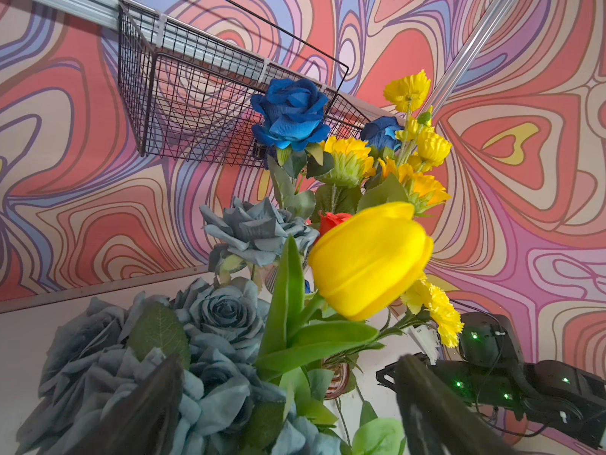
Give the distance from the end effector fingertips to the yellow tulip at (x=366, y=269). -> It's 1.8 inches.
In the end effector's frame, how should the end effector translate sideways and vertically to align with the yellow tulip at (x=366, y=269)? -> The gripper should go 1.0 inches to the right and 1.4 inches up.
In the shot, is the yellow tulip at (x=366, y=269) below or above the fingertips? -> In the shot, the yellow tulip at (x=366, y=269) is above the fingertips.
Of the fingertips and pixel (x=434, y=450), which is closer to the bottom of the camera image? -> Pixel (x=434, y=450) is nearer the bottom of the camera image than the fingertips.
